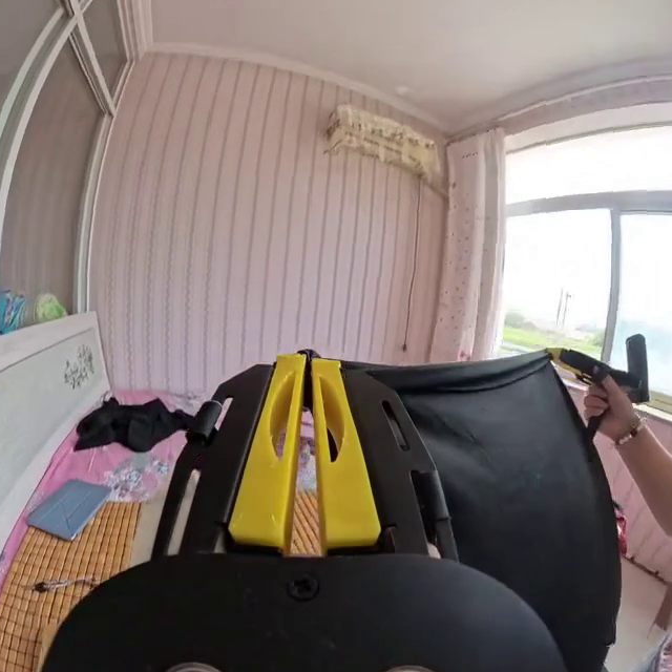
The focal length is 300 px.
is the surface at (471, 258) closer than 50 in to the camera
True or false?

False.

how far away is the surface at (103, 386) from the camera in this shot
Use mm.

1249 mm.

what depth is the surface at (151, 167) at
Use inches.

53.3 in.

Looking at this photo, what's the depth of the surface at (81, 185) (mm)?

1203 mm.

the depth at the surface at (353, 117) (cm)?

171.1 cm.

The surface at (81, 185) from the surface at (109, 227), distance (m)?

0.369 m.

